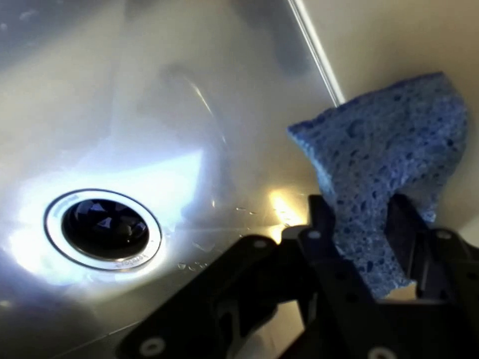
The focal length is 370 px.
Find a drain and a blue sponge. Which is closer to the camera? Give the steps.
Drain: at (101, 228), depth: about 41.1 cm
Blue sponge: at (380, 143), depth: about 15.7 cm
Comparison: 15.7 < 41.1
Answer: blue sponge
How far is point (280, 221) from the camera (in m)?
0.406
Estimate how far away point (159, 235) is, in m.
0.405
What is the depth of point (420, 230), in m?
0.133
